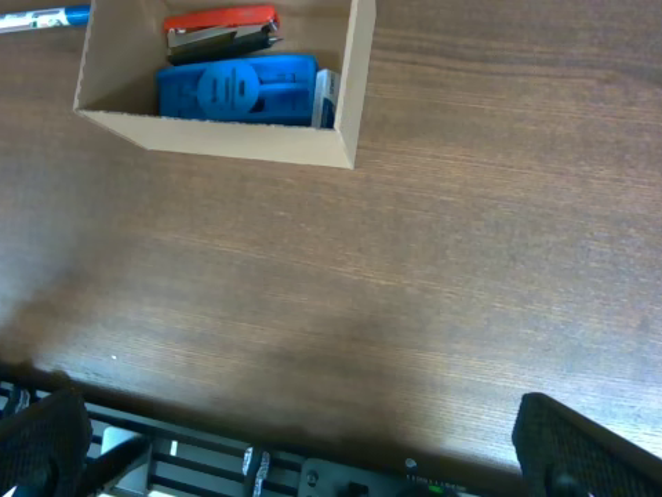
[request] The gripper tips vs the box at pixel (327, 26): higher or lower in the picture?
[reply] lower
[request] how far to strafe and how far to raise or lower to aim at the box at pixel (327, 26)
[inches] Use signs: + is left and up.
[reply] (-0.7, 3.3)
